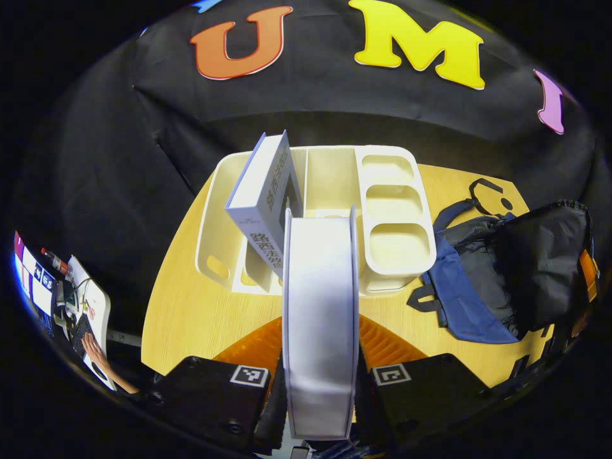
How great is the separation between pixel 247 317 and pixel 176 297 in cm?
18.7

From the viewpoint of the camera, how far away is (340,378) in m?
0.074

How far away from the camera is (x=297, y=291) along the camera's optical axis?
0.099 m

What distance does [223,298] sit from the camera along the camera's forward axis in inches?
14.36

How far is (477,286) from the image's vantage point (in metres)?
0.298

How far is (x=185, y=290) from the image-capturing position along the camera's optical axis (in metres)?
0.379

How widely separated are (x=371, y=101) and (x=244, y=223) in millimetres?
469

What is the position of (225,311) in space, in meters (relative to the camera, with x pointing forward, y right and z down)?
(0.348, -0.162, 0.183)

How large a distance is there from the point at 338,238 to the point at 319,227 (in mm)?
13

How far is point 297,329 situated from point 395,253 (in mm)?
204

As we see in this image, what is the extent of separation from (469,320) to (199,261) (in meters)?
0.503

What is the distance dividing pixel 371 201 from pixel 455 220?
0.299m

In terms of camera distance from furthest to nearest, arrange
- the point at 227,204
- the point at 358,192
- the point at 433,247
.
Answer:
the point at 358,192 > the point at 433,247 > the point at 227,204

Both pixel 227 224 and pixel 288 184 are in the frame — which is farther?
pixel 227 224

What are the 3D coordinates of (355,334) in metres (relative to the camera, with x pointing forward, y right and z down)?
(0.085, 0.024, 0.059)

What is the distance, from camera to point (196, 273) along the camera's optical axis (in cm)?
40.3

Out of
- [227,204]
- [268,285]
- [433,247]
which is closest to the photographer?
[227,204]

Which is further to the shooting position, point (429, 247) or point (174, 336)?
point (174, 336)

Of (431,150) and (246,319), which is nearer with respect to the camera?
(246,319)

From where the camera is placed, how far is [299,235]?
0.111m

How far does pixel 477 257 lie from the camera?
0.331 m

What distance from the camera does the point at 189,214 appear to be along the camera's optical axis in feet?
1.700

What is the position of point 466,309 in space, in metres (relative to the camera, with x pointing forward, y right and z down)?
(0.271, 0.310, 0.178)
